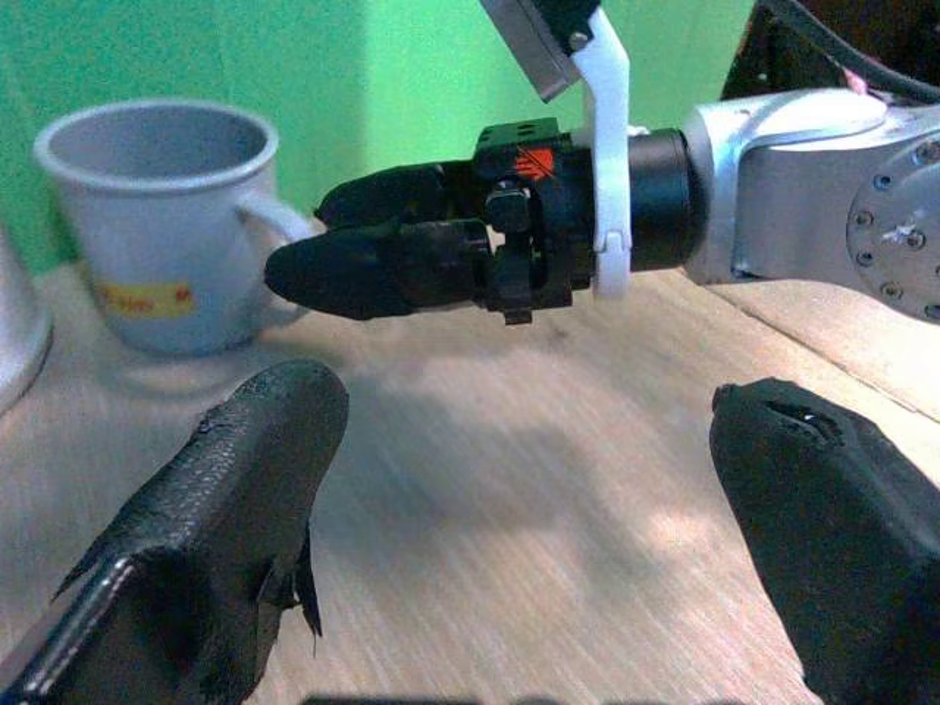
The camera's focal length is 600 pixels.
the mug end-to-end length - 106 mm.
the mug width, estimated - 76 mm.
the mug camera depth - 201 mm.
